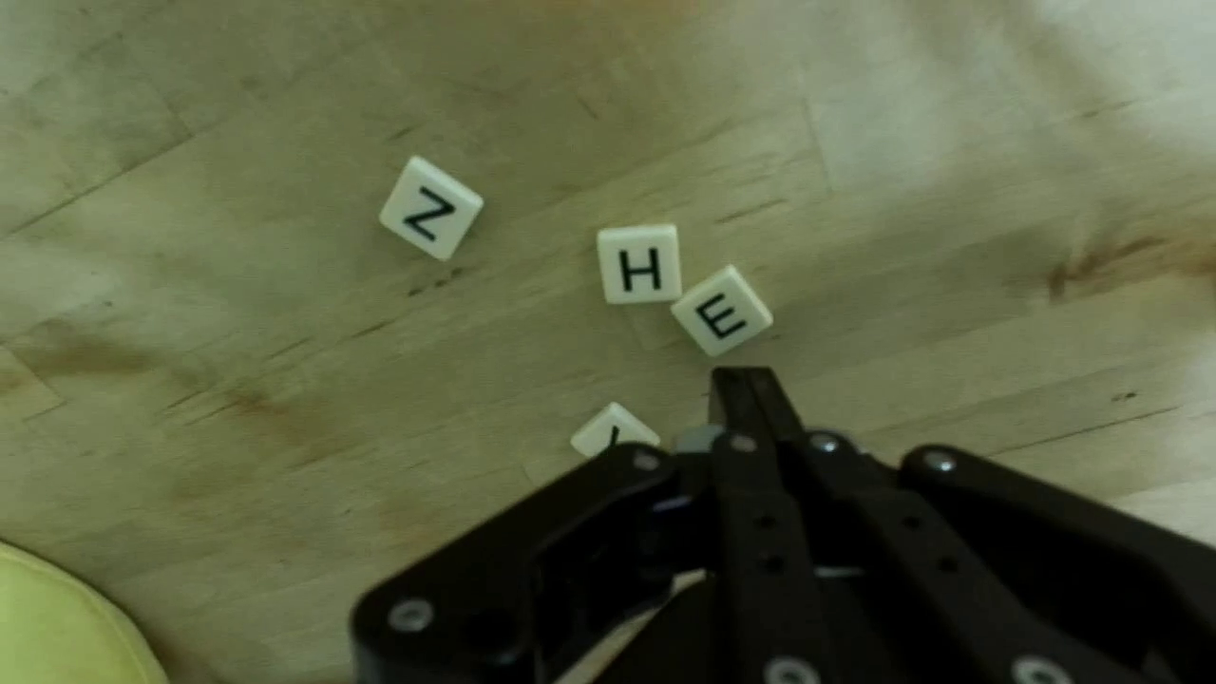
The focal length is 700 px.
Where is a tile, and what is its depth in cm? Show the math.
Location: (719, 312)
Edges: (693, 337), (752, 291)
Span in the image = sqrt((752 - 693)^2 + (337 - 291)^2) = 75 px
Real span: about 1.9 cm
Depth = focal length * real span / span in the image = 700 * 1.9 / 75 = 17.7 cm
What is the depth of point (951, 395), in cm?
18.4
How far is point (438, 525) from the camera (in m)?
0.228
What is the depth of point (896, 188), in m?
0.155
